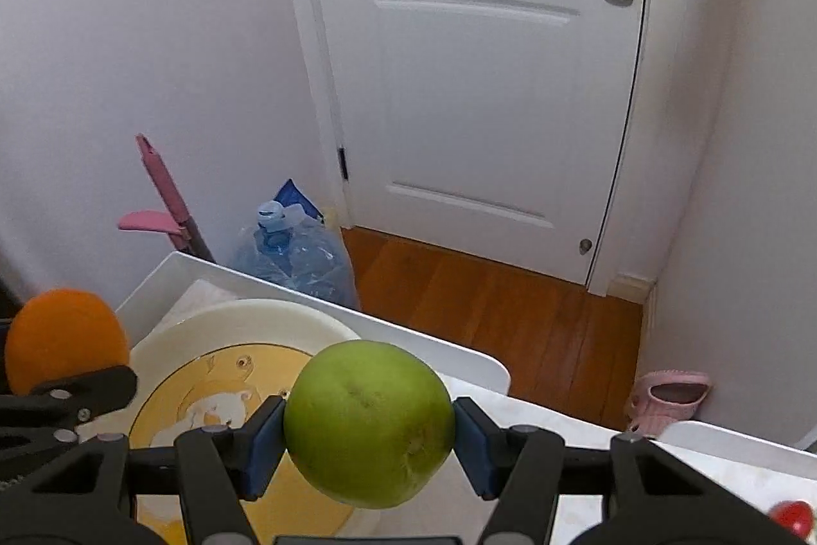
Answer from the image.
Could a parallel gripper set to 0.064m close around the green apple?
=> Yes
The pink dustpan handle — depth? Answer in m. Digits only.
=> 0.477
Of the orange and the green apple, which one is farther from the camera?
=> orange
